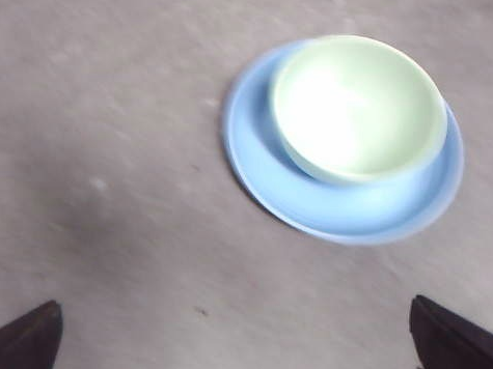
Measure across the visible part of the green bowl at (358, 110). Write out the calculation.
Actual span ≈ 14.1 cm
Edge pixels: (275, 123), (438, 90)
Apparent span = √((438 - 275)² + (123 - 90)²) = 166 px
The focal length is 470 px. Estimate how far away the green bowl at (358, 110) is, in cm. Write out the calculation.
Depth = focal length · actual span / apparent span = 470 · 14.1 / 166 = 39.9 cm
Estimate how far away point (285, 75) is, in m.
0.379
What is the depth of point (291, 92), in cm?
39.9
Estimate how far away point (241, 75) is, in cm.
44.7
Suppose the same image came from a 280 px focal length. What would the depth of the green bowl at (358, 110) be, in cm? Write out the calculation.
Depth = focal length · actual span / apparent span = 280 · 14.1 / 166 = 23.8 cm
